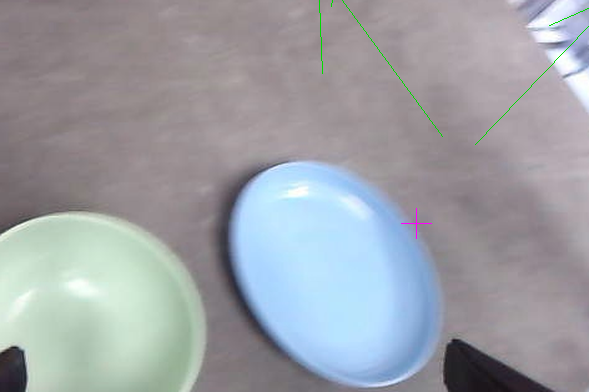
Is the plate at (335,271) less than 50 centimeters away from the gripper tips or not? yes
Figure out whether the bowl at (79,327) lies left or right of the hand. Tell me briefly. Should be left.
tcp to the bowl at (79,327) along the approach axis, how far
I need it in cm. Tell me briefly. 21.3 centimeters along the approach axis.
